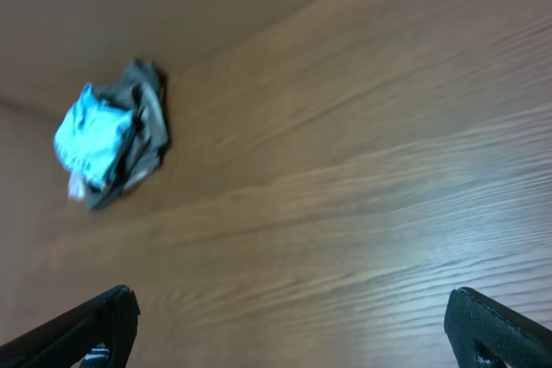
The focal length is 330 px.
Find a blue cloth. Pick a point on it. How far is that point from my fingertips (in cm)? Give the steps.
Where the fingertips would meet: pixel (290, 304), depth ≈ 9.5 cm
Blue cloth: pixel (88, 137), depth ≈ 70.0 cm
Forward = object depth − fingertip depth = 70.0 − 9.5 = 60.5 cm
Right of the fingertips ≈ -43.1 cm
Down from the fingertips ≈ -13.0 cm
Straight-line distance = √(forward² + right² + down²) = √(60.5² + (-43.1)² + (-13.0)²) = 75.4 cm
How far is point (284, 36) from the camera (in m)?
0.671
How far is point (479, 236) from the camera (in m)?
0.376
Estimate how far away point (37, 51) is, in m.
0.741
